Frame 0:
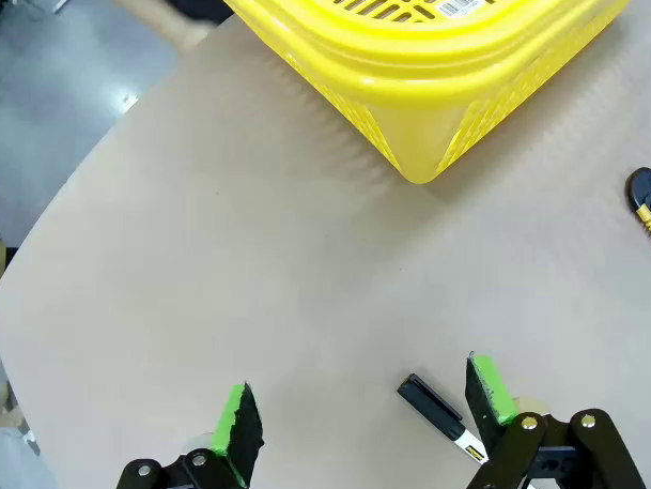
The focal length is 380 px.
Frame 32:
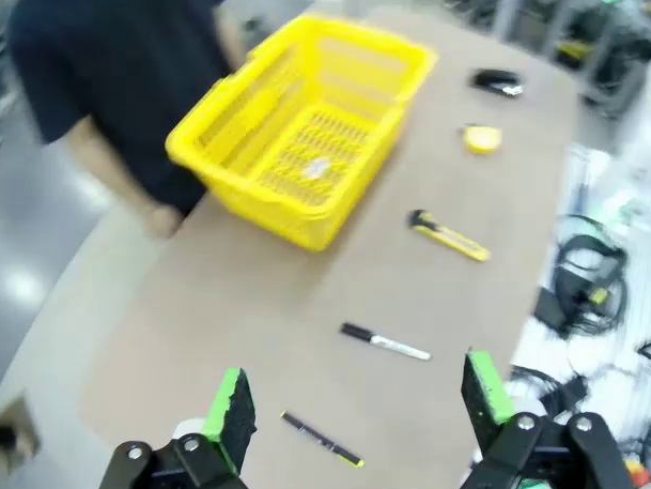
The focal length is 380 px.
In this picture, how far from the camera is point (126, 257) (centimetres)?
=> 162.5
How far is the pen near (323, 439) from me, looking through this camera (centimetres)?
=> 48.7
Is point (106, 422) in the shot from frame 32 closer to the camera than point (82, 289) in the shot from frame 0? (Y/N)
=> N.
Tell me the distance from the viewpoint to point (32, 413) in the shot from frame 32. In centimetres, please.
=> 130.3
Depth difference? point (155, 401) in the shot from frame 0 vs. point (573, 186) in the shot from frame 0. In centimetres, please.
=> 3.7
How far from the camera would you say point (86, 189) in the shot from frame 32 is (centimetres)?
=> 183.9
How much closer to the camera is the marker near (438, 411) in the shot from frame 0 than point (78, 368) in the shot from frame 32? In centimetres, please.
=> 118.4
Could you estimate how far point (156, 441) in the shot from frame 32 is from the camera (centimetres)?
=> 49.1
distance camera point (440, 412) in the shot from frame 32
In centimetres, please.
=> 50.2
